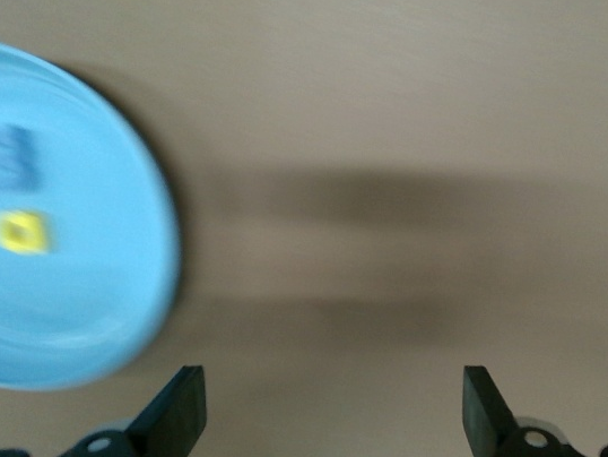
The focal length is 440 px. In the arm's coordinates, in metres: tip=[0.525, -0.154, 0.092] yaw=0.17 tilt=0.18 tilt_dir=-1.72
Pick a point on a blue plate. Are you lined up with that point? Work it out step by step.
Blue plate: at (89, 249)
Where the gripper would land: (355, 270)
Offset right in the picture ≈ -0.156 m
Offset up in the picture ≈ 0.016 m
Picture right, in the arm's axes = (cos(yaw), sin(yaw)) = (cos(0.17), sin(0.17)) = (0.986, 0.169)
Picture up, in the arm's axes = (-sin(yaw), cos(yaw)) = (-0.169, 0.986)
Move = offset right × picture right + offset up × picture up = -0.156 × (0.986, 0.169) + 0.016 × (-0.169, 0.986) = (-0.157, -0.011) m
Goal = tip + move = (0.525, -0.154) + (-0.157, -0.011) = (0.368, -0.165) m
Length of the move = √((-0.157)² + (-0.011)²) = 0.157 m
Lined up (within 0.02 m)? 0.157 ≥ 0.02, so no
